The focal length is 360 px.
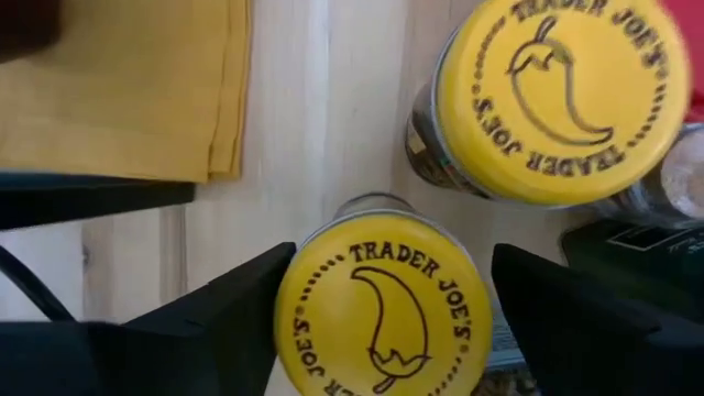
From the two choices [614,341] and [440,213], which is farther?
[440,213]

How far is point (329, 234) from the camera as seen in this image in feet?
0.256

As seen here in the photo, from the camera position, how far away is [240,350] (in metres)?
0.070

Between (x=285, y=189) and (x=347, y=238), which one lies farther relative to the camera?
(x=285, y=189)

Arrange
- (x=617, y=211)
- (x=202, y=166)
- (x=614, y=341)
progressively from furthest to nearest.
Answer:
(x=202, y=166), (x=617, y=211), (x=614, y=341)

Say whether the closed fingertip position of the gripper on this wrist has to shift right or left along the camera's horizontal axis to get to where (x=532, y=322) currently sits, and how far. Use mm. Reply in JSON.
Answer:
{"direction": "right", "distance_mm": 32}

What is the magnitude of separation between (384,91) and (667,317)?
14.4 centimetres

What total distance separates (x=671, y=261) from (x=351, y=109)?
0.465 feet

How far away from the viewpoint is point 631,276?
13.4 cm

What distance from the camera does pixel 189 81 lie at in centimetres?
17.4

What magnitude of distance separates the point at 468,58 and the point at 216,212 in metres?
0.153

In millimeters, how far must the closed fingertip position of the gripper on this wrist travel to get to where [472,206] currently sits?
87

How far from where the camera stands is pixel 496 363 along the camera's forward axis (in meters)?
0.113

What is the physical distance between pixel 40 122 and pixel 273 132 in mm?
120

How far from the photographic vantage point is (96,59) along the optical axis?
177mm

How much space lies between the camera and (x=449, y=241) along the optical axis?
0.077m

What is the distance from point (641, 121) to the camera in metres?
0.070

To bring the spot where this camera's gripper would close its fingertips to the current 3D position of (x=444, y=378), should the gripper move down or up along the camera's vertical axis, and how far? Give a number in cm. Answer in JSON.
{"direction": "down", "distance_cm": 1.9}

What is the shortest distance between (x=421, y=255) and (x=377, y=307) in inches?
0.57

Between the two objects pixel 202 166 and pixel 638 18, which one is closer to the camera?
pixel 638 18

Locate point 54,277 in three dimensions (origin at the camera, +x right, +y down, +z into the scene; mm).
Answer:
(-165, 41, 193)

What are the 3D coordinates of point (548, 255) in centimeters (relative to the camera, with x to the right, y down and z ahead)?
(9.8, 2.7, 18.0)

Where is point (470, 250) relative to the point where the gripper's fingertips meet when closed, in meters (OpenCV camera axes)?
(0.048, 0.005, 0.072)

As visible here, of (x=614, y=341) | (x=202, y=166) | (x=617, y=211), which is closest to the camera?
(x=614, y=341)

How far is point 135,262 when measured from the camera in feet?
0.624

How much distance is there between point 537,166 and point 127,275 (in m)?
0.205

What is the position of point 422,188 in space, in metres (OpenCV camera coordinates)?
(0.034, -0.007, 0.180)
